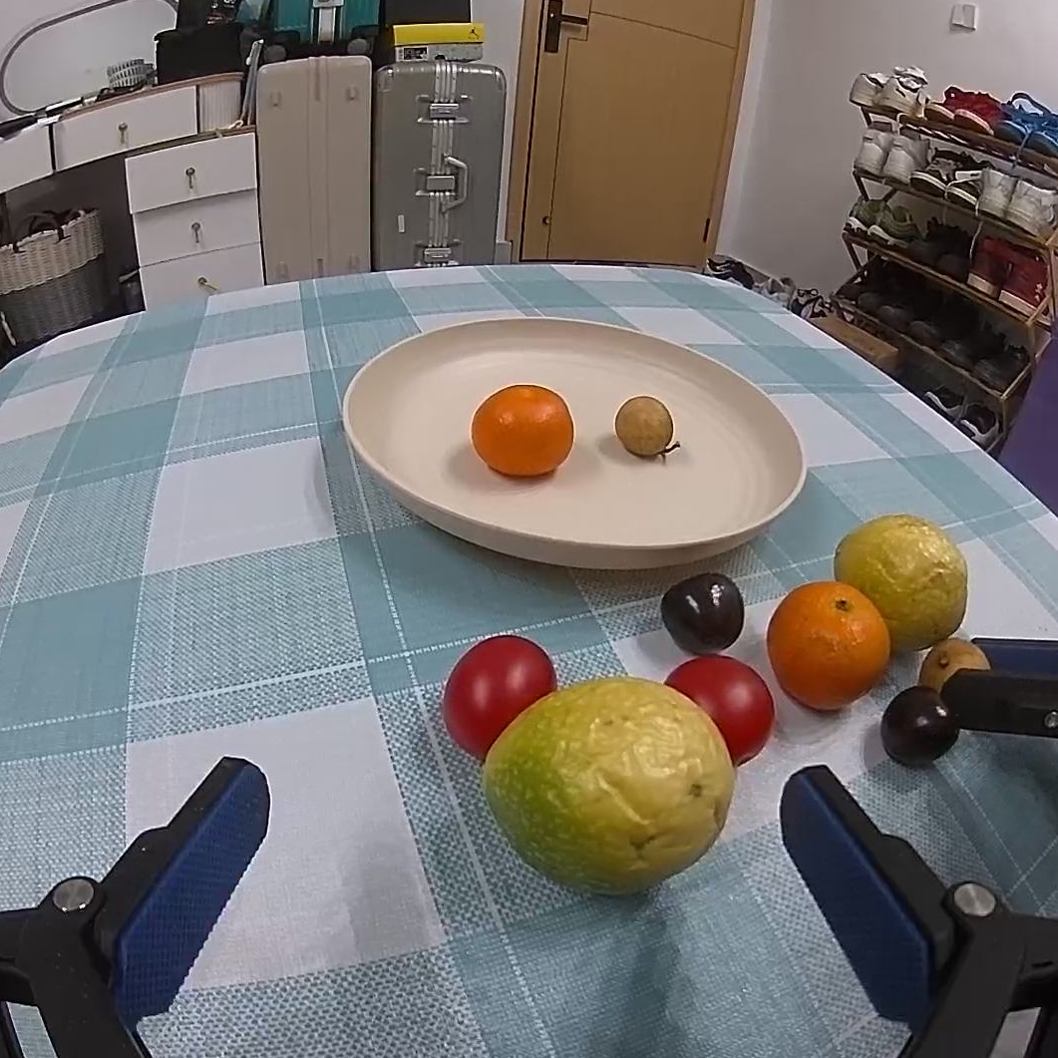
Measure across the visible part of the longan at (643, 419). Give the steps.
True size ≈ 3.3 cm
Endpoints: (639, 396), (650, 460)
Size in the image = sqrt((650 - 639)^2 + (460 - 396)^2) = 65 px
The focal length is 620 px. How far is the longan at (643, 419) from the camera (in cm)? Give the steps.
Distance = focal length * true size / size in the image = 620 * 3.3 / 65 = 31.5 cm
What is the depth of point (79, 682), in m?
0.188
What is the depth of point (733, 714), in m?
0.172
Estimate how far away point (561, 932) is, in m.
0.149
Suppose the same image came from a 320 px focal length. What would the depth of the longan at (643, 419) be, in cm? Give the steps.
Distance = focal length * true size / size in the image = 320 * 3.3 / 65 = 16.2 cm
